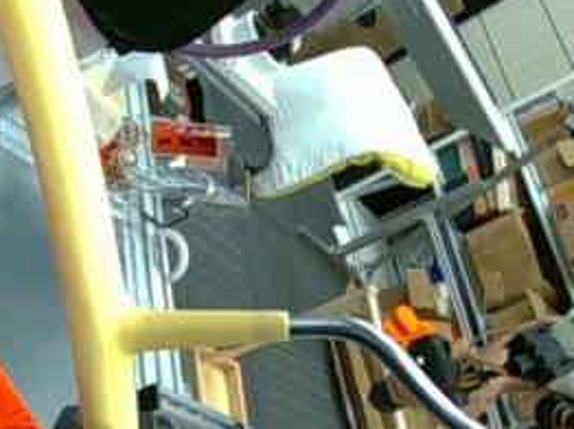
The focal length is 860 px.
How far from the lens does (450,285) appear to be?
4.113m

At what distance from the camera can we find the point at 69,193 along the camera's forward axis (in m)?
0.103

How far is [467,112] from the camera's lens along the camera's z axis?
3.451 ft

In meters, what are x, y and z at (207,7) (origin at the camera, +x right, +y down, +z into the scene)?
(-0.038, -0.093, 0.399)

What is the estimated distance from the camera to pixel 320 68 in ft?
7.218

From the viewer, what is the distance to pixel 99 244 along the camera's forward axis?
10.6 centimetres

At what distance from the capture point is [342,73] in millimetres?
2171

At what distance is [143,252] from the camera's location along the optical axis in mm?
1021

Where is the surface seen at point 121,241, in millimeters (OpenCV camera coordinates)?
(-195, 32, 992)

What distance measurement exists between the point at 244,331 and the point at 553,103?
467.4 cm

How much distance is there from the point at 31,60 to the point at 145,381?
837mm

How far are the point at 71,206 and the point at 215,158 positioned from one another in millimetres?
978

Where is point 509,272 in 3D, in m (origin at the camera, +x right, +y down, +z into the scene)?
(0.986, 0.274, 4.078)

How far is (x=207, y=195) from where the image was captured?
3.462ft

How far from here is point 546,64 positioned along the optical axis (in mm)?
4717

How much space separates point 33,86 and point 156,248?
3.159ft
